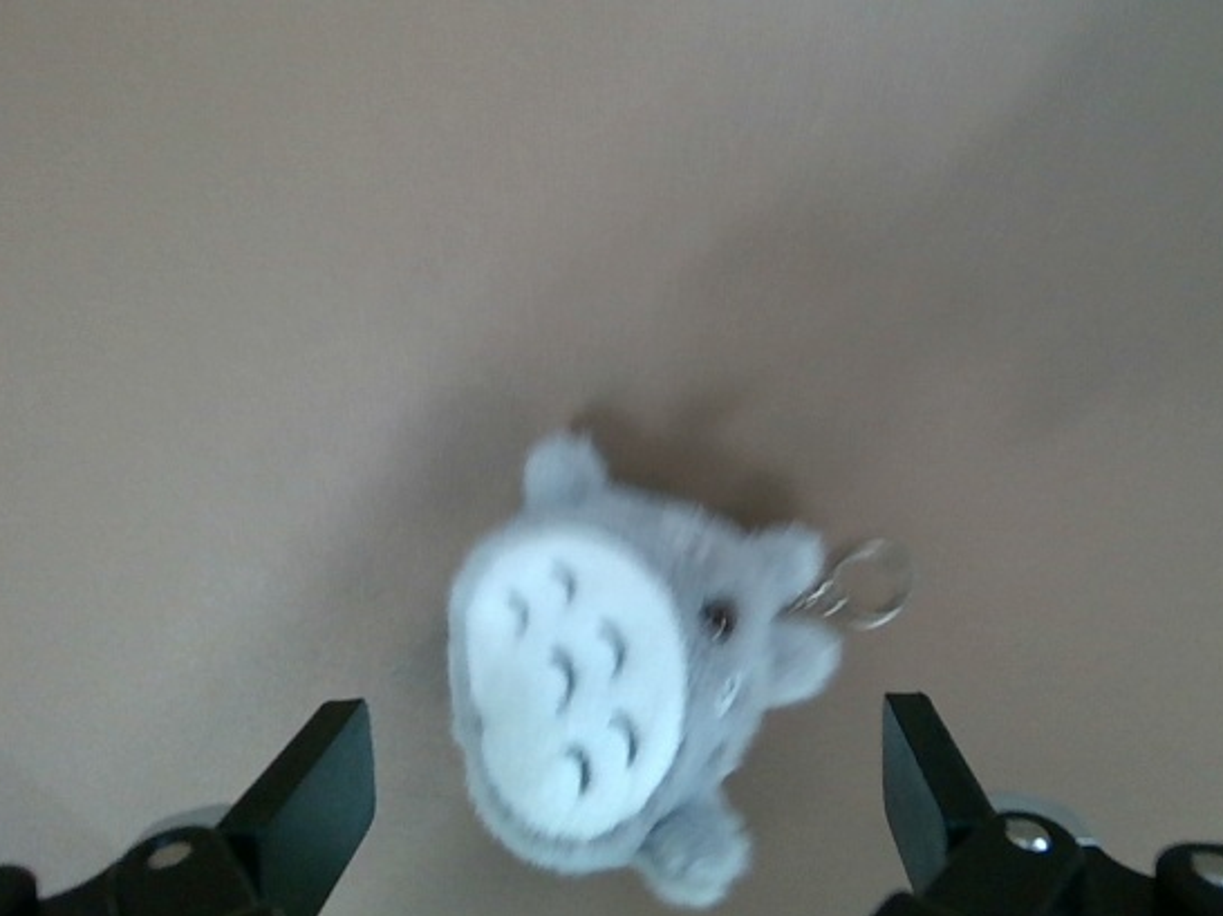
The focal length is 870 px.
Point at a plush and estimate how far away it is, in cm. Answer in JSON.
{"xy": [628, 632], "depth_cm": 19.4}
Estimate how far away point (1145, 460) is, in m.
0.245
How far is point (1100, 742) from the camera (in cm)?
26.6
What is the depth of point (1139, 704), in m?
0.262
